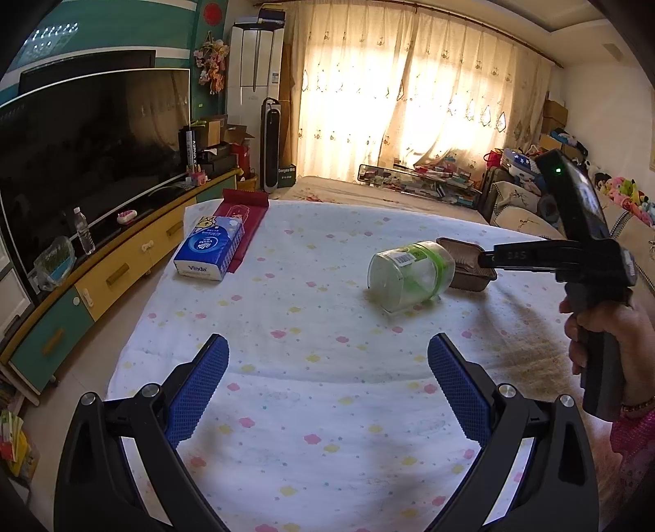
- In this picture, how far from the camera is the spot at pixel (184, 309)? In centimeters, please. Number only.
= 19
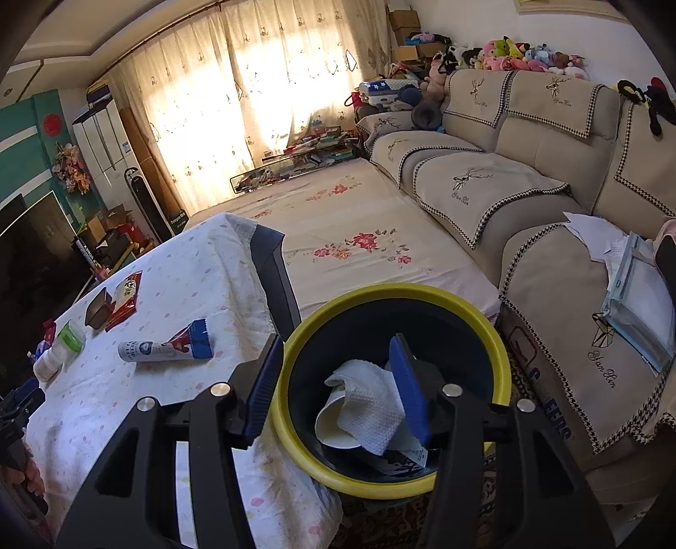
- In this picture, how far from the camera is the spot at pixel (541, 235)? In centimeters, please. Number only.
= 57
